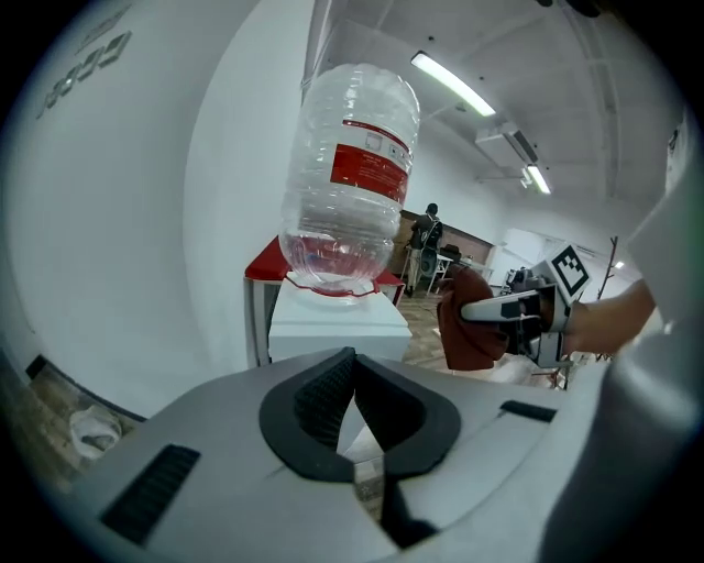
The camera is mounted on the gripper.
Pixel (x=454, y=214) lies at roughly 128.7 in from the camera.
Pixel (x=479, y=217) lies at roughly 138.1 in from the camera.
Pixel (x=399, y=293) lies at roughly 36.0 in from the camera.
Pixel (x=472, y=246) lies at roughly 151.0 in from the camera.
